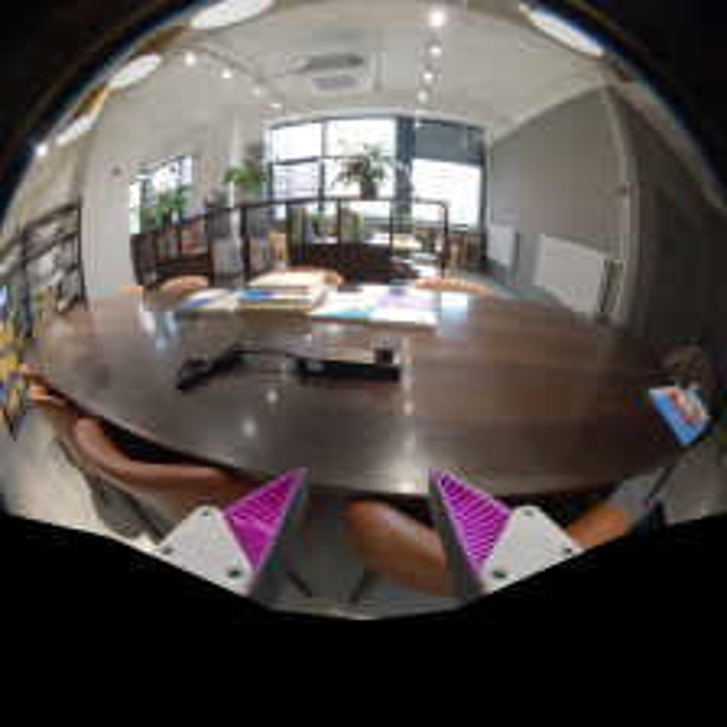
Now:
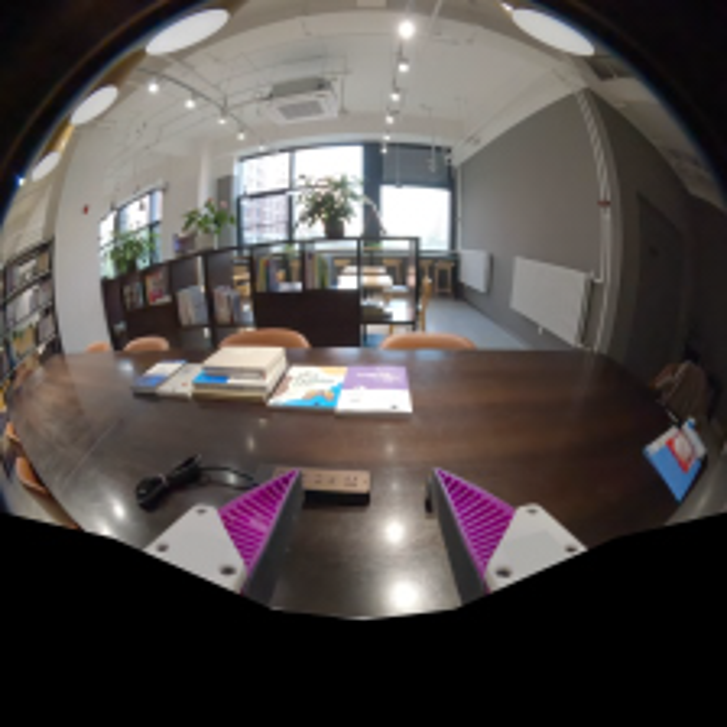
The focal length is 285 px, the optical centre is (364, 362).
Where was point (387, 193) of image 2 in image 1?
[419, 166]
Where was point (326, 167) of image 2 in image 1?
[359, 136]
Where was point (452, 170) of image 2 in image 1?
[484, 149]
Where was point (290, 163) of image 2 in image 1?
[322, 133]
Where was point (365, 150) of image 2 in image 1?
[397, 124]
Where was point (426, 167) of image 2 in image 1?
[458, 144]
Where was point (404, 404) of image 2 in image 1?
[430, 319]
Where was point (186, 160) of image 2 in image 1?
[218, 128]
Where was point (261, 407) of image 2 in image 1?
[302, 317]
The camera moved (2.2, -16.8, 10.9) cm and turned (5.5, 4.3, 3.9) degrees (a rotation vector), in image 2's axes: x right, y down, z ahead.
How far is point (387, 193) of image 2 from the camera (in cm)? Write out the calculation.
In image 1: (419, 166)
Lens distortion: too large to triangulate
Depth by eye: about 556.6 cm
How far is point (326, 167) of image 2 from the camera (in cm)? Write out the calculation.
In image 1: (359, 136)
Lens distortion: too large to triangulate
Depth by eye: about 538.9 cm
